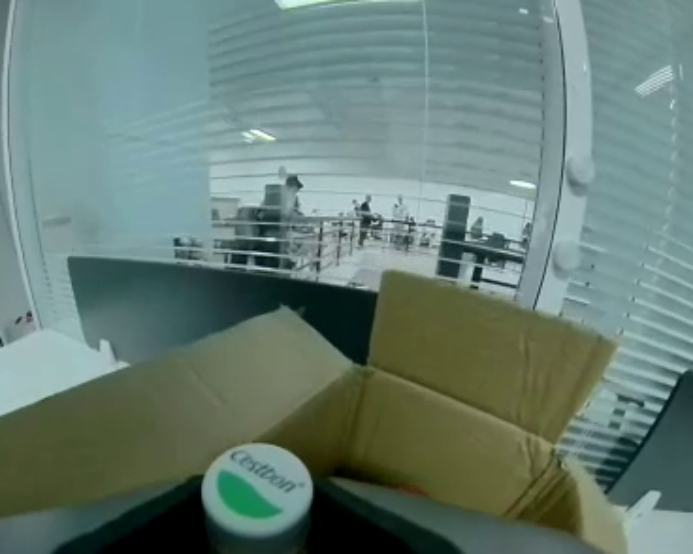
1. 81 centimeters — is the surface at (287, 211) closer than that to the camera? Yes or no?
Yes.
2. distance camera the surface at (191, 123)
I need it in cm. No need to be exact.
42 centimeters.
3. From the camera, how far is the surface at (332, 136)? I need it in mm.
388 millimeters.
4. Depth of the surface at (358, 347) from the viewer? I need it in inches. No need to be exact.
14 inches.
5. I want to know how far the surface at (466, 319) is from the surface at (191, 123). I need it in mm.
497 millimeters.
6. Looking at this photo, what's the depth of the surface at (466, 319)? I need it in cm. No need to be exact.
21 centimeters.
